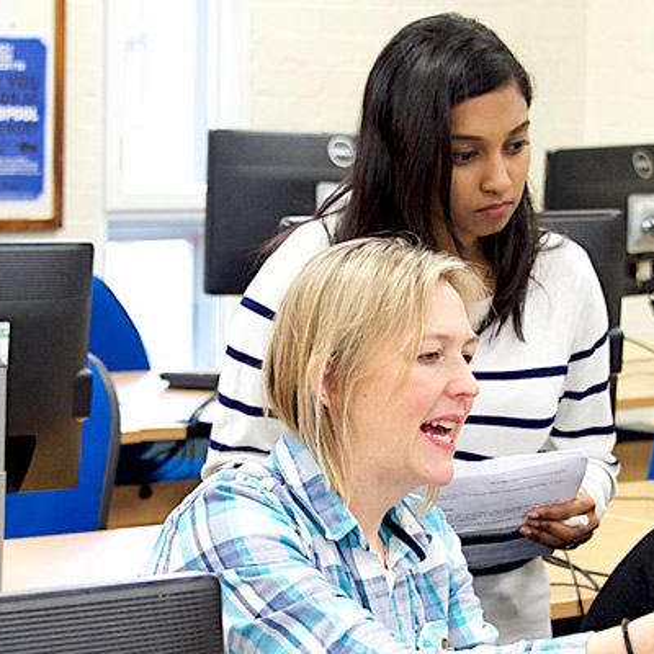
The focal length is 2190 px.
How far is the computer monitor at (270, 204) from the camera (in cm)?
386.3
